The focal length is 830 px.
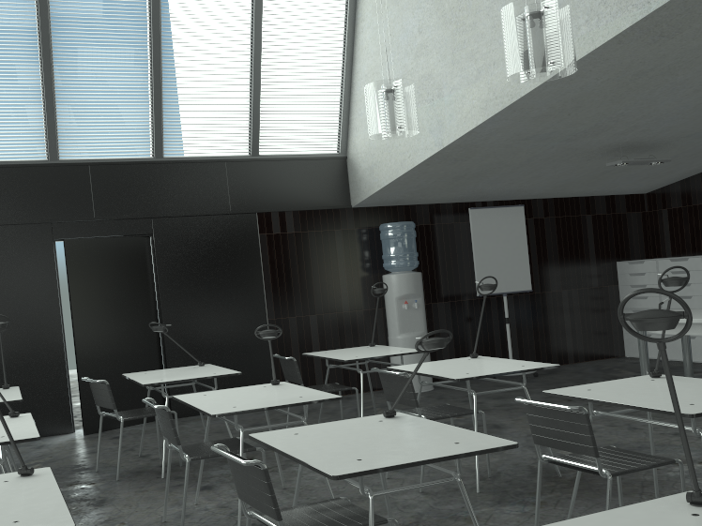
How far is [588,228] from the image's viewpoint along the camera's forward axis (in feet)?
33.5

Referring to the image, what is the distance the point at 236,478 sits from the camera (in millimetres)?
2990

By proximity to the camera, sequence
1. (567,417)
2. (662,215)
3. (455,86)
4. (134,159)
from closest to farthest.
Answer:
(567,417)
(455,86)
(134,159)
(662,215)

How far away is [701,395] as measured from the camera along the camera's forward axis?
3.56 m

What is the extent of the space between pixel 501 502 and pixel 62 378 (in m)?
4.71

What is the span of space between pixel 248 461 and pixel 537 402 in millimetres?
1324

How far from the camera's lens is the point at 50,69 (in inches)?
293

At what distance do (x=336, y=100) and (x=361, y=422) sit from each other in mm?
5772

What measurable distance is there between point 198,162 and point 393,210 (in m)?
2.20

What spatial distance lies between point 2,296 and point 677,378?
5.81 m

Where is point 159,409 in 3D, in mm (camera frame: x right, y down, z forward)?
(-1011, 771, 4317)

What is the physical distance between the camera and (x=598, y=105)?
21.8 ft

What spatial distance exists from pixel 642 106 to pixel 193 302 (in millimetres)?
4417

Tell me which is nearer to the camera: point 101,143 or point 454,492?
point 454,492

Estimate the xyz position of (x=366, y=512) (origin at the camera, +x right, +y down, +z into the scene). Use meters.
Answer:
(0.06, 0.91, 3.02)

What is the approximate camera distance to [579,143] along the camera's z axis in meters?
7.72

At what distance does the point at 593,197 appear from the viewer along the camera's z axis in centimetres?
1026

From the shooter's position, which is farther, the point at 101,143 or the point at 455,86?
the point at 101,143

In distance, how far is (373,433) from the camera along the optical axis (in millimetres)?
3226

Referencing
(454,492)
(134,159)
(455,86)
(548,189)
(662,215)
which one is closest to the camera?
(454,492)

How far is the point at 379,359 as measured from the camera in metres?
8.96

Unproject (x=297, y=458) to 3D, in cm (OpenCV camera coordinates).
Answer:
(-19, 68, 288)

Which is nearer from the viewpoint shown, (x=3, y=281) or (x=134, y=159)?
(x=3, y=281)
